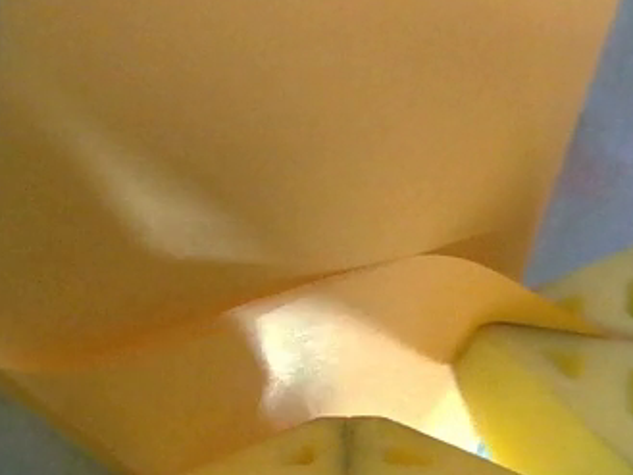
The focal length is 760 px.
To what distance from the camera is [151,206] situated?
0.215 ft

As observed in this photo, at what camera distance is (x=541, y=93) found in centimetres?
11.8

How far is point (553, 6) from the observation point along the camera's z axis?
0.111 m

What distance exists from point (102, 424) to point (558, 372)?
0.225 ft

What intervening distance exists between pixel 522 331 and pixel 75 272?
3.00 inches

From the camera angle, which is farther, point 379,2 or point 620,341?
point 620,341

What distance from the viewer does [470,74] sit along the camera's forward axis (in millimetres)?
99

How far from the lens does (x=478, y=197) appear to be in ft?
0.373

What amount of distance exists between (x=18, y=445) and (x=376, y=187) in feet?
0.156

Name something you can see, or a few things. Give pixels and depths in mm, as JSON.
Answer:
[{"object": "paper", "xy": [301, 2], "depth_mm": 70}]

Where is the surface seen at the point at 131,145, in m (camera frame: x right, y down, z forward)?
(-0.015, -0.008, 0.062)

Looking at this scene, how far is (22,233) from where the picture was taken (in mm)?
57

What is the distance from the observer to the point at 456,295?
112mm

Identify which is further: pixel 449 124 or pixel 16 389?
pixel 449 124

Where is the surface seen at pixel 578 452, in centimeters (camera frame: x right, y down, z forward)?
(3.6, 3.0, 10.5)

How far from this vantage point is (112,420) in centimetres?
7.1

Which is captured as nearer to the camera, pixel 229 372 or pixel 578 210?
pixel 229 372
